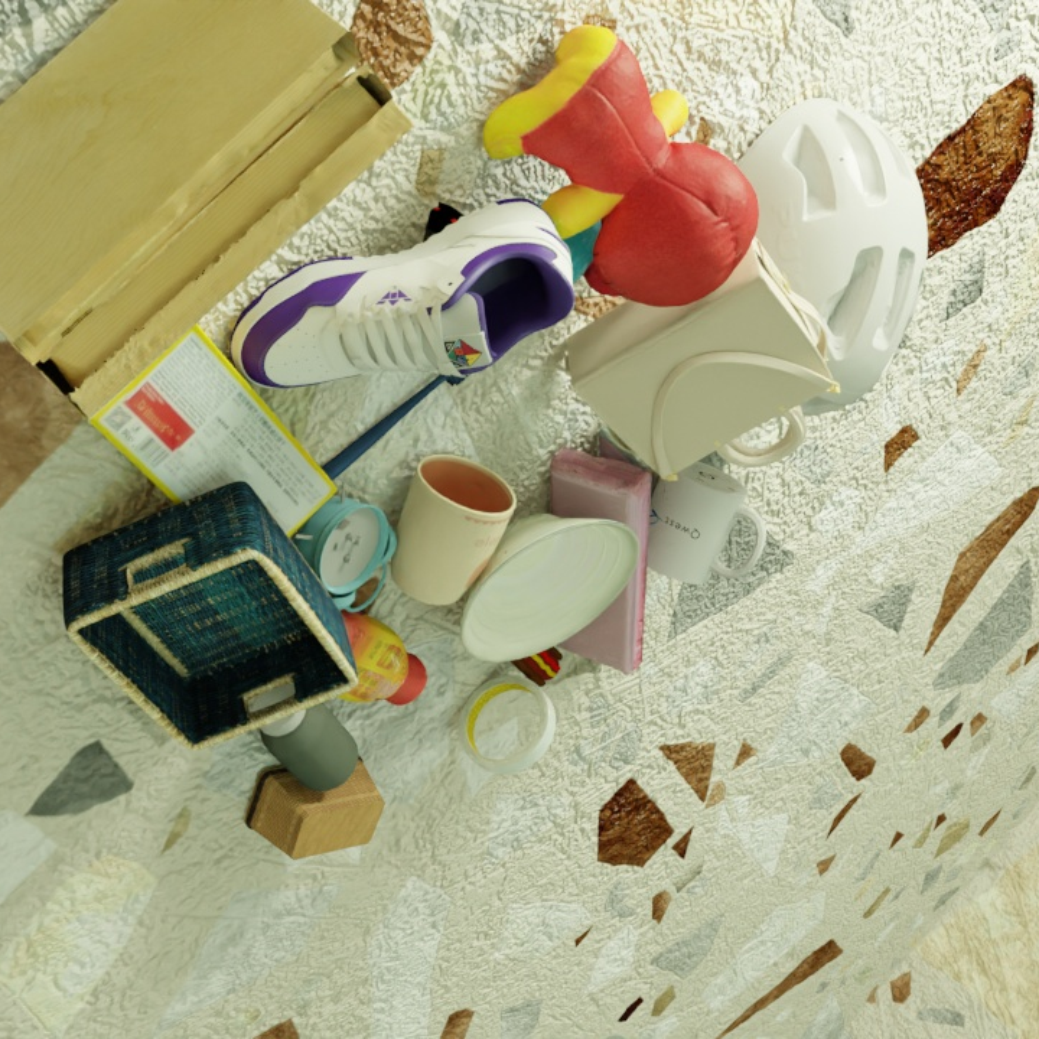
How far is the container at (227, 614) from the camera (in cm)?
93.8
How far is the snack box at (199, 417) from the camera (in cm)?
91.1
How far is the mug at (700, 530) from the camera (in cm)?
127.9
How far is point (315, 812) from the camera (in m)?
1.139
